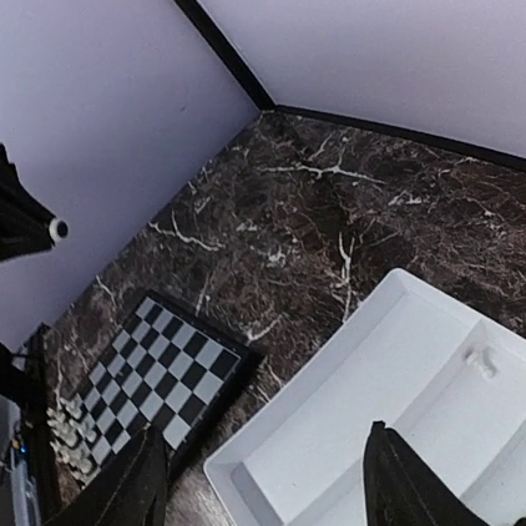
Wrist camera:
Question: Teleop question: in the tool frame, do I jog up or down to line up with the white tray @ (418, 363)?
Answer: down

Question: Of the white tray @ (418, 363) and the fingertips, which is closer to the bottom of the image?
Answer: the fingertips

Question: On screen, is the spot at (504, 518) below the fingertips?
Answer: yes

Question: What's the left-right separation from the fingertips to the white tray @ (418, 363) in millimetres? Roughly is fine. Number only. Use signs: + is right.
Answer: 134

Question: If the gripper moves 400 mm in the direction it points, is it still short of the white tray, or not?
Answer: no

